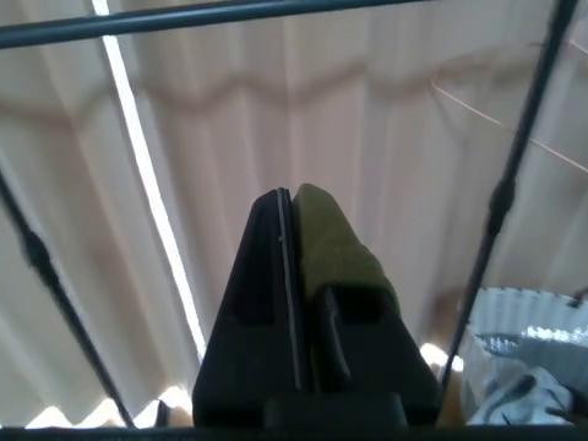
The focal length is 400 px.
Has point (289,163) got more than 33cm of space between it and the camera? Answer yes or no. yes
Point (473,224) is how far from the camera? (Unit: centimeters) approximately 97.5cm
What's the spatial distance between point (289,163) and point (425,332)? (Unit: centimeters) approximately 72.6cm
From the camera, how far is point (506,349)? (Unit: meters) approximately 1.037m
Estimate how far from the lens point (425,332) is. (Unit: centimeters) approximately 121.8cm
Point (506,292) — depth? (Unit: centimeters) approximately 95.6cm
